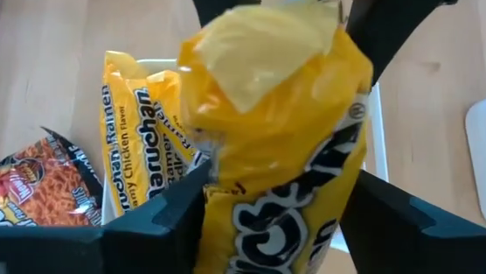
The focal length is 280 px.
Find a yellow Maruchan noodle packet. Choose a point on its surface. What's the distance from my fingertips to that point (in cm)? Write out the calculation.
Where the fingertips would meet: at (274, 168), depth ≈ 11.0 cm
Yellow Maruchan noodle packet: at (275, 68), depth ≈ 5.8 cm
Ahead = object depth - fingertip depth = 5.8 - 11.0 = -5.2 cm
Right of the fingertips ≈ -0.4 cm
Down from the fingertips ≈ -2.9 cm
Distance = √(ahead² + right² + down²) = √((-5.2)² + (-0.4)² + (-2.9)²) = 6.0 cm
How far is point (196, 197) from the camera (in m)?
0.073
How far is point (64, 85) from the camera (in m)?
0.289
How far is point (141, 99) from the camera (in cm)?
18.1
